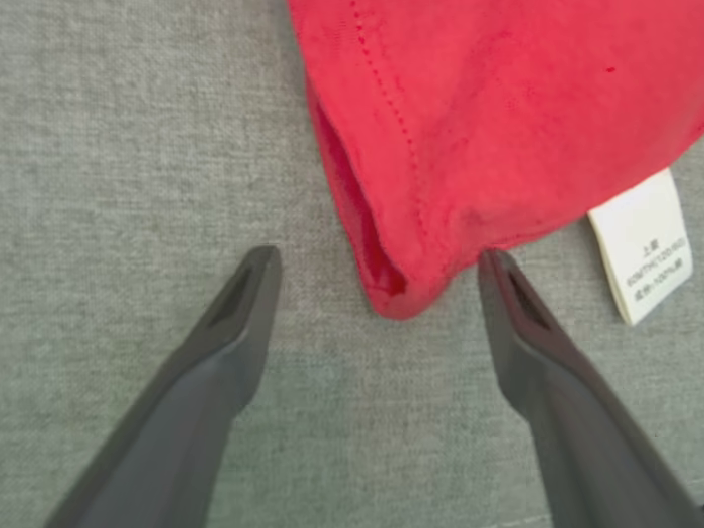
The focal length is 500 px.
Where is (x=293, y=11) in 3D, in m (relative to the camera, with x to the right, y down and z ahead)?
(-0.011, -0.047, 0.089)

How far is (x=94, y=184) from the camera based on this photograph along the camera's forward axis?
0.307 feet

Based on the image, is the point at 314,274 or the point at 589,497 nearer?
the point at 589,497

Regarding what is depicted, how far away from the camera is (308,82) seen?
9.3 cm

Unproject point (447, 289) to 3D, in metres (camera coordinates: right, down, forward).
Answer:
(0.021, 0.006, 0.111)

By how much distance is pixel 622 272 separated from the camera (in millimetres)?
117

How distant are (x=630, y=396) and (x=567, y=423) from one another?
7.0 cm

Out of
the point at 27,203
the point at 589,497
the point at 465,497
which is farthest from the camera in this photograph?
the point at 465,497

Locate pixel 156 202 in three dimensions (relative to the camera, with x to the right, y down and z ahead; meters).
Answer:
(-0.038, -0.012, 0.096)

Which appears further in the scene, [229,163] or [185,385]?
[229,163]

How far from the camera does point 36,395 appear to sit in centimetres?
9.2

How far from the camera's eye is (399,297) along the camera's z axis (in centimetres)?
10.0

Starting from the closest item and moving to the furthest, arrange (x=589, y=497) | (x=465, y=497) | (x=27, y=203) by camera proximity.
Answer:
(x=589, y=497), (x=27, y=203), (x=465, y=497)

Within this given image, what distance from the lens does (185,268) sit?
98 millimetres

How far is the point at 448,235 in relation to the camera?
98 mm

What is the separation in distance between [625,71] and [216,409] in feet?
0.38

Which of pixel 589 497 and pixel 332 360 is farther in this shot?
pixel 332 360

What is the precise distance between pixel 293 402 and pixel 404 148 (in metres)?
0.06

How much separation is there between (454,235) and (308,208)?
31mm

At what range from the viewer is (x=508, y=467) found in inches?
4.60

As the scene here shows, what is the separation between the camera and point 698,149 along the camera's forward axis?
12.8cm

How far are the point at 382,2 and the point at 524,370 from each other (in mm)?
74

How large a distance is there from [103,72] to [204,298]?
4.8cm
